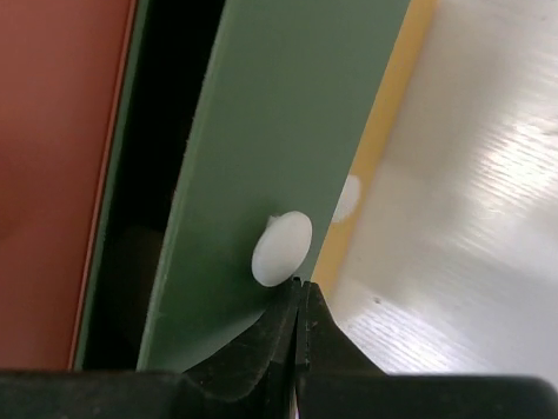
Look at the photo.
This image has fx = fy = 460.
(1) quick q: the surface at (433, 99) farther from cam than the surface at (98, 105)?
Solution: Yes.
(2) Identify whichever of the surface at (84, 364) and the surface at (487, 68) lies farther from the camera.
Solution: That's the surface at (487, 68).
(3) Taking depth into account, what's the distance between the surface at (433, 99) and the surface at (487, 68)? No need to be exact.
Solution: Roughly 1 in in a straight line.
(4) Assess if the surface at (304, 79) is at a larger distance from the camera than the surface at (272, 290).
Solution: No.
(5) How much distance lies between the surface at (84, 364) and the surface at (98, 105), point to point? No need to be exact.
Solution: ~3 in
